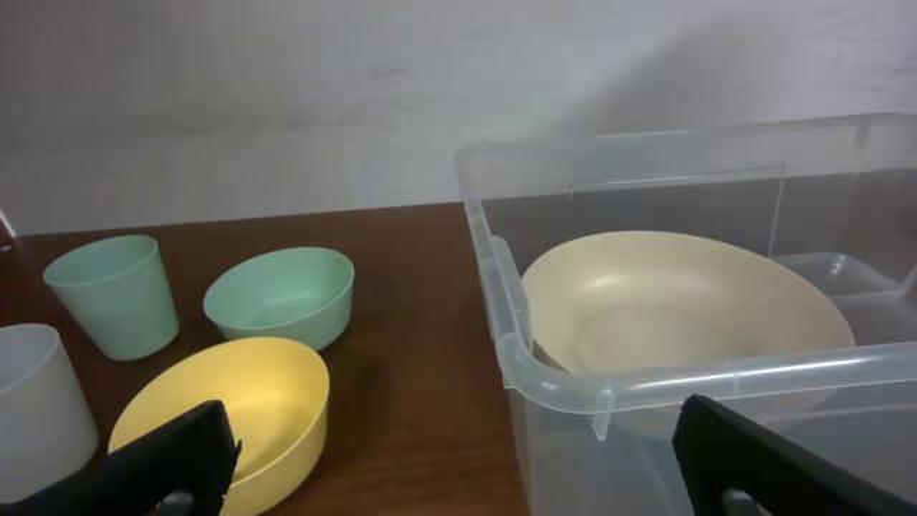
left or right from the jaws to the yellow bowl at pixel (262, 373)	Left.
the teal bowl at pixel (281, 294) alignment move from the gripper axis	16.3 centimeters left, 14.4 centimeters down.
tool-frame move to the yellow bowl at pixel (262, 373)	13.4 centimeters left, 13.7 centimeters down, 17.9 centimeters forward.
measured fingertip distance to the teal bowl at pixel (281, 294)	36.7 centimeters.
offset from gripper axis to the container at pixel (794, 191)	29.9 centimeters right, 5.5 centimeters down.
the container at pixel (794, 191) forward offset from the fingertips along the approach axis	32.6 centimeters.
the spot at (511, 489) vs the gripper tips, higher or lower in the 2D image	Lower.
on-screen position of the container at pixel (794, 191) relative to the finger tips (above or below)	Above.
